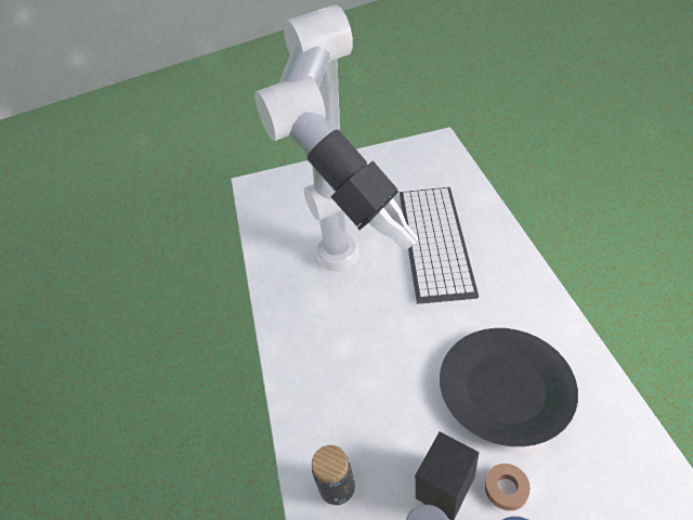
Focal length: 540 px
### Guess how far the keyboard at (437, 247) is from the lens. (Unit: feet) Round it.
Approx. 4 ft

### What is the Euclidean distance between the jar at (332, 475) and point (79, 257), in feet? Round it.
Approx. 7 ft

### How far away from the viewer does the box at (446, 475) sit, in feet? Round it.
Approx. 3 ft

### Checking: how far is point (79, 257) from my camera right now, in feet? Round it.
Approx. 8 ft

### Is point (463, 239) in front of the jar at (332, 475), as seen from the camera? Return a boolean.
False

